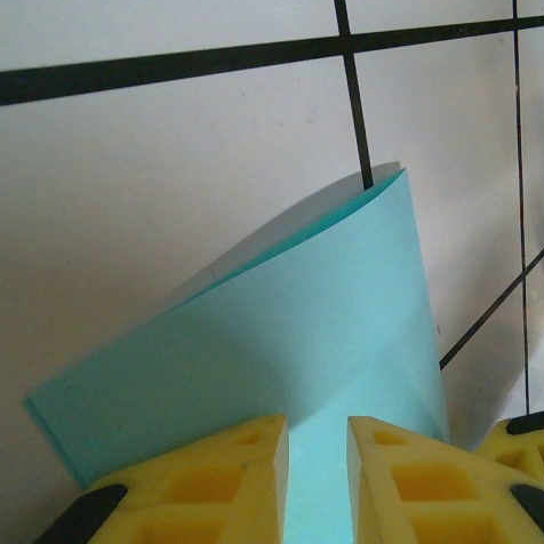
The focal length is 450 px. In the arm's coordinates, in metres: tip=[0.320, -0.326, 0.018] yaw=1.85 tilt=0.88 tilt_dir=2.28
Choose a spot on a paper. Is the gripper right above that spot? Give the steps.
Paper: pixel (314, 333)
Spot straight below the gripper: (288, 424)
Offset right in the image ≈ 0.008 m
Offset up in the image ≈ 0.020 m
Image right, in the arm's axes = (cos(yaw), sin(yaw)) = (cos(1.85), sin(1.85)) = (-0.276, 0.961)
Image up, in the arm's axes = (-sin(yaw), cos(yaw)) = (-0.961, -0.276)
Move = offset right · image right + offset up · image up = 0.008 · (-0.276, 0.961) + 0.020 · (-0.961, -0.276) = (-0.021, 0.002) m
New position = tip + move = (0.320, -0.326) + (-0.021, 0.002) = (0.299, -0.324) m
Distance to move = √((-0.021)² + 0.002²) = 0.021 m
Lined up (within 0.02 m)? 0.021 ≥ 0.02, so no
